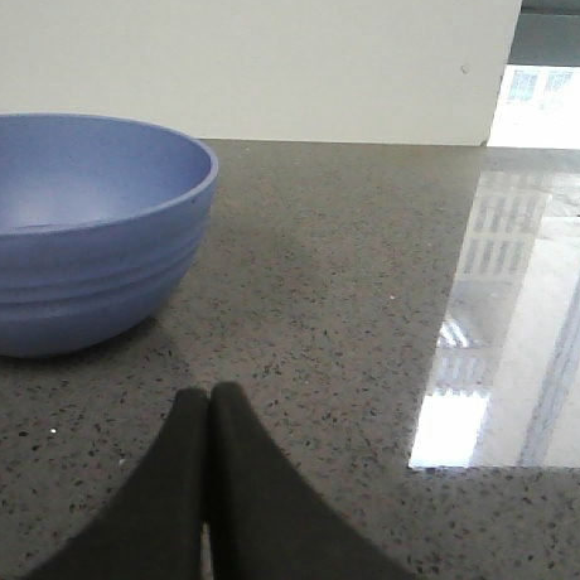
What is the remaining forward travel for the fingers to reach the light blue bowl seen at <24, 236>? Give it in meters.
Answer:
0.077 meters.
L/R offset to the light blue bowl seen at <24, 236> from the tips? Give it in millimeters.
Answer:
Left by 56 millimeters.
